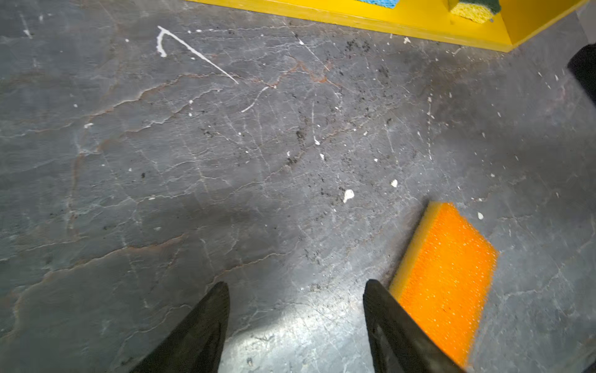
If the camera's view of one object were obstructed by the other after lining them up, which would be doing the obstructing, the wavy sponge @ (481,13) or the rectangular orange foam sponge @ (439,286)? The rectangular orange foam sponge.
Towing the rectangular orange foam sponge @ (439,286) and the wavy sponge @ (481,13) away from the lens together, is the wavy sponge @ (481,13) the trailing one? No.
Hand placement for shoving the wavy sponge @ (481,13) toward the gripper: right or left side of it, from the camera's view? Right.
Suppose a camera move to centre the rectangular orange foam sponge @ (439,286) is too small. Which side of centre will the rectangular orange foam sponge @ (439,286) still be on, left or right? Right.
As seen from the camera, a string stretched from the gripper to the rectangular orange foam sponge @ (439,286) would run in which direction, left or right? Right.
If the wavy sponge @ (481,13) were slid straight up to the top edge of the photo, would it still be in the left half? No.
